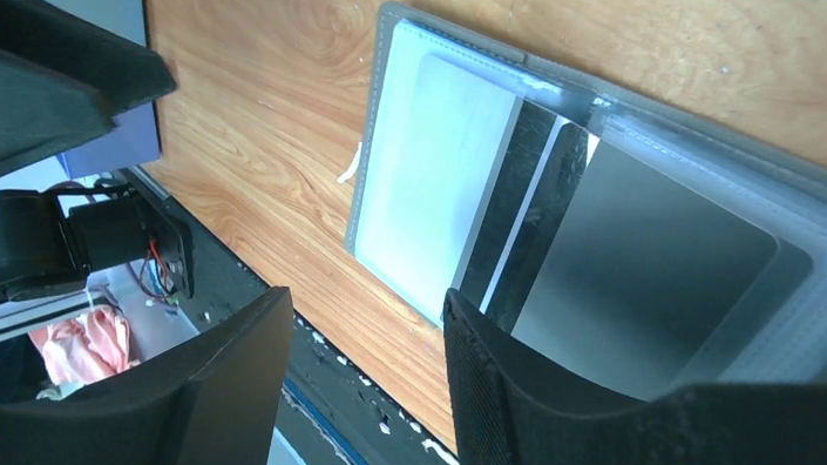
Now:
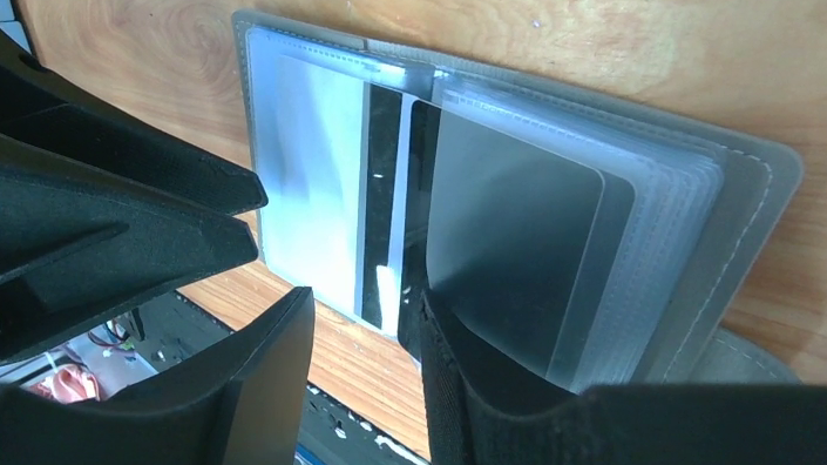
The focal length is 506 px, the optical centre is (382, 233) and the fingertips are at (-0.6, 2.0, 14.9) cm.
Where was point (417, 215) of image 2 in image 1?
[536, 234]
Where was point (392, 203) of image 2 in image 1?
[514, 220]
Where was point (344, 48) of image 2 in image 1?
[500, 58]
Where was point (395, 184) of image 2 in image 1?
[523, 203]
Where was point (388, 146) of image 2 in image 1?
[526, 164]
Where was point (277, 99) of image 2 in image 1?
[410, 95]
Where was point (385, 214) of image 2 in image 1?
[503, 229]
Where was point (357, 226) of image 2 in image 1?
[467, 234]
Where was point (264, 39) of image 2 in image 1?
[413, 35]
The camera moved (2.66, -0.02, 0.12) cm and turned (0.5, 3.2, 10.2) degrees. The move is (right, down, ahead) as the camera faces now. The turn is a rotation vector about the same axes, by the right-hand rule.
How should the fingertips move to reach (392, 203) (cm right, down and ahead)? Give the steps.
Match in image 1: (514, 220)
Lens distortion: small
Corrected for the turn = (514, 220) rotated by (-0.5, -3.2, -10.2) degrees = (480, 204)
Shift in x = 480 − 392 = 88 px
Pixels from centre = 480 − 382 = 98 px
Depth = (focal length × move right − pixels from centre × move ahead) ÷ shift = (506 × 2.66 − 98 × 0.12) ÷ 88 = (1345.96 − 11.76) ÷ 88 = 1334.2 ÷ 88 = 15.2 cm
Right of the camera = (x − centre x) × depth ÷ focal length = (392 − 382) × 15.2 ÷ 506 = 0.3 cm
Down from the camera = (y − centre y) × depth ÷ focal length = (203 − 233) × 15.2 ÷ 506 = -0.9 cm
Offset = (right, down, depth) − fingertips = (0.3, -0.9, 15.2) − (-0.6, 2.0, 14.9) = (0.9, -2.9, 0.3) cm
Between the fingers? no
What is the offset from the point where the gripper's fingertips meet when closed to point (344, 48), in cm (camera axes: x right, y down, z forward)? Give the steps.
Match in image 1: (500, 58)
Lens distortion: small
Corrected for the turn = (500, 58) rotated by (-0.5, -3.2, -10.2) degrees = (439, 49)
Shift in x = 439 − 344 = 95 px
Pixels from centre = 439 − 382 = 57 px
Depth = (focal length × move right − pixels from centre × move ahead) ÷ shift = (506 × 2.66 − 57 × 0.12) ÷ 95 = (1345.96 − 6.84) ÷ 95 = 1339.12 ÷ 95 = 14.1 cm
Right of the camera = (x − centre x) × depth ÷ focal length = (344 − 382) × 14.1 ÷ 506 = -1.1 cm
Down from the camera = (y − centre y) × depth ÷ focal length = (48 − 233) × 14.1 ÷ 506 = -5.2 cm
Offset = (right, down, depth) − fingertips = (-1.1, -5.2, 14.1) − (-0.6, 2.0, 14.9) = (-0.5, -7.2, -0.8) cm
Between the fingers? no
